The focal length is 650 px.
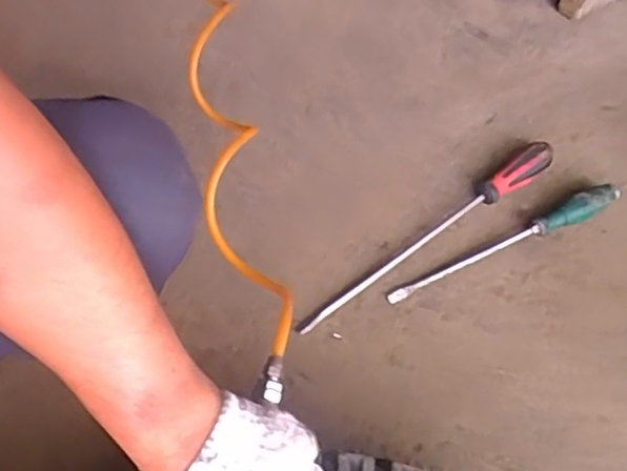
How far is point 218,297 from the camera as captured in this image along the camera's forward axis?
72.0 cm

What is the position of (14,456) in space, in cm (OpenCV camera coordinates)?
(-29.5, 21.9, 64.4)

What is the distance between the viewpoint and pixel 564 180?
0.839 meters

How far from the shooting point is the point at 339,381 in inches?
26.76

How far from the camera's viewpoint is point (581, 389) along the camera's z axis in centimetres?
69.0

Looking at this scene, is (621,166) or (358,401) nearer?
(358,401)

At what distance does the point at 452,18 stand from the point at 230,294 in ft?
1.962

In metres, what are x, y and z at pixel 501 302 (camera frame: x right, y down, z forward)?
(0.215, 0.077, 0.748)

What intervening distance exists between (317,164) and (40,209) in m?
0.547

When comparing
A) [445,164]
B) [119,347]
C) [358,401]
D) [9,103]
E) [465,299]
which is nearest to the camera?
[9,103]

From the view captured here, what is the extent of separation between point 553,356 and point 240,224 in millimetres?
380

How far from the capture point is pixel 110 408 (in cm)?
37.3

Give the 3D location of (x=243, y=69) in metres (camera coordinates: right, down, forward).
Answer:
(-0.096, -0.227, 0.896)

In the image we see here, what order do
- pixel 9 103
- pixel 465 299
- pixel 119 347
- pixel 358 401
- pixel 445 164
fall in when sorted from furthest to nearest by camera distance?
1. pixel 445 164
2. pixel 465 299
3. pixel 358 401
4. pixel 119 347
5. pixel 9 103

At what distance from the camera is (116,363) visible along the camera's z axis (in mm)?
363

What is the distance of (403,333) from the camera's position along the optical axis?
71.6 cm

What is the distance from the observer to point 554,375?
69.9 cm

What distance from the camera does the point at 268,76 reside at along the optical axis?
2.940 feet

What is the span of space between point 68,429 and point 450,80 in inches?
27.30

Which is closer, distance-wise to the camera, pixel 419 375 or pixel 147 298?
pixel 147 298

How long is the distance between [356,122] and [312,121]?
2.33 inches

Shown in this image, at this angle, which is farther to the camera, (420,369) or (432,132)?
(432,132)

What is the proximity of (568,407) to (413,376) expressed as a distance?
16.2 centimetres
